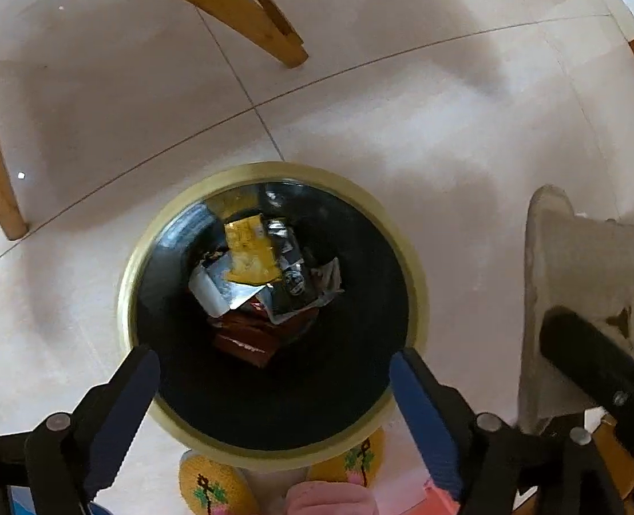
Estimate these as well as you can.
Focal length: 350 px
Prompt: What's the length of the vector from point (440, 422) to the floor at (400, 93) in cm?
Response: approx 64.8 cm

